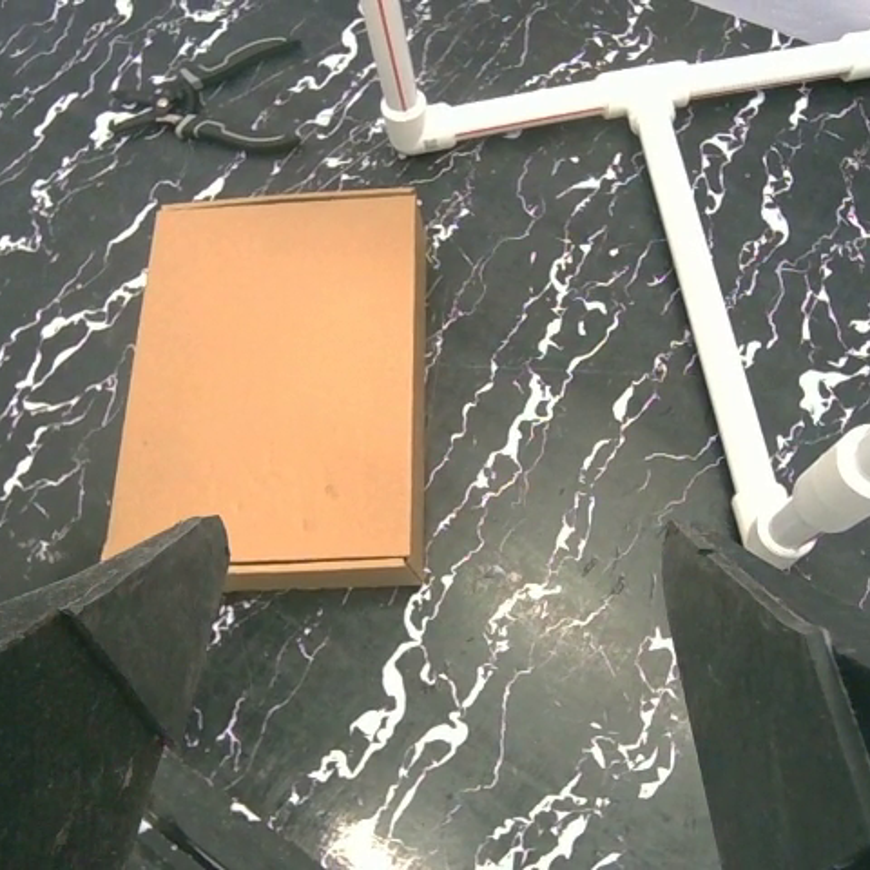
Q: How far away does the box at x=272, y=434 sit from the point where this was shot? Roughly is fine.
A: 48 cm
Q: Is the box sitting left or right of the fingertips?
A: Left
